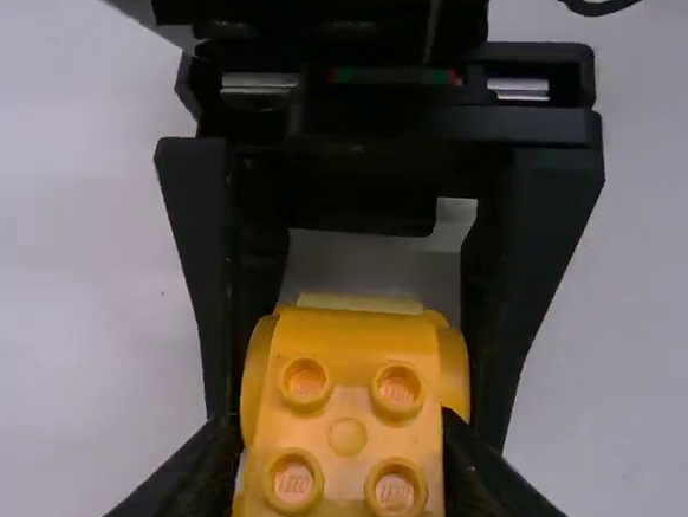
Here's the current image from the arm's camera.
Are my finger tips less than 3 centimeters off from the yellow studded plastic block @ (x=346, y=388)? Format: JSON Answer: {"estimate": true}
